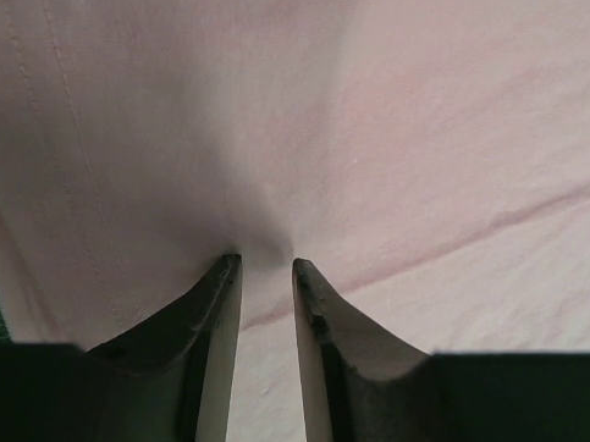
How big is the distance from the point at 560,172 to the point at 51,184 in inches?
7.72

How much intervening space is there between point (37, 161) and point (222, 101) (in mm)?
48

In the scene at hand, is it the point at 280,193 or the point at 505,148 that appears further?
the point at 505,148

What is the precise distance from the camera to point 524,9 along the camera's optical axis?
6.02 inches

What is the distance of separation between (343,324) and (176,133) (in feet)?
0.216

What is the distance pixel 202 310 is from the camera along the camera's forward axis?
0.315 ft

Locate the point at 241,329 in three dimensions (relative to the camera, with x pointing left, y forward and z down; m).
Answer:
(0.019, 0.167, 0.038)

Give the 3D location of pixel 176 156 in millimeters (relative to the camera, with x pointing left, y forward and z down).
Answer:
(32, 126, -17)

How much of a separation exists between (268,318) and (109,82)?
3.82 inches

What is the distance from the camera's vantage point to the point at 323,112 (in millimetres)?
138

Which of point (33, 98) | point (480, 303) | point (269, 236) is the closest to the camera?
point (33, 98)

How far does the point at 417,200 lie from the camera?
17.4 cm

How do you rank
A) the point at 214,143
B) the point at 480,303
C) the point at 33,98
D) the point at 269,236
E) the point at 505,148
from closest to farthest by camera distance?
1. the point at 33,98
2. the point at 214,143
3. the point at 269,236
4. the point at 505,148
5. the point at 480,303

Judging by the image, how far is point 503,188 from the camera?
0.194m

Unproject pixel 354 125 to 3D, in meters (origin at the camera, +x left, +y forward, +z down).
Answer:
(-0.018, 0.145, -0.029)

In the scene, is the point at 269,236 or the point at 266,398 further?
the point at 266,398

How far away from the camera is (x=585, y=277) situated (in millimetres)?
264

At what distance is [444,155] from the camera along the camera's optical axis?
6.64 inches

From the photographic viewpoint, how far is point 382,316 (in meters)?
0.200

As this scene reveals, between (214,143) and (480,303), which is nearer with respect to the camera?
(214,143)

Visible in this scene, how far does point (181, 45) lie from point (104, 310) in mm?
80

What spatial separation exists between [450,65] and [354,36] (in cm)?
3.8

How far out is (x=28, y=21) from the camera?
0.096m
